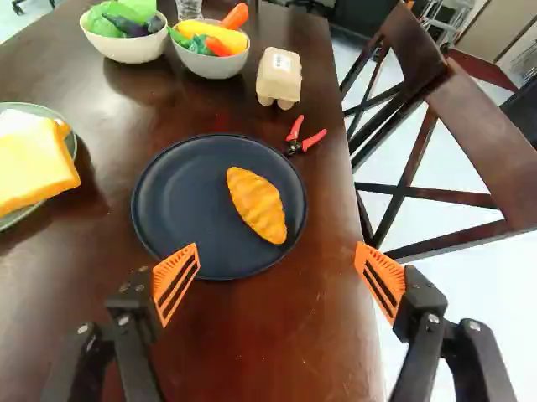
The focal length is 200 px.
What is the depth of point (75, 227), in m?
0.264
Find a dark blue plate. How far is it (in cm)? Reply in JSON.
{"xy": [181, 197], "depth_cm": 31.3}
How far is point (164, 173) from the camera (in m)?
0.320
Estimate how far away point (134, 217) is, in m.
0.269
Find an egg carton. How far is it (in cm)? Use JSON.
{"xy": [280, 77], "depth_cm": 40.8}
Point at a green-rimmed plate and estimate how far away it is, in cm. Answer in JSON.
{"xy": [70, 141], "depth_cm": 30.6}
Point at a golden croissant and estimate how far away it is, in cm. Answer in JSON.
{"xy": [257, 205], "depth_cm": 28.0}
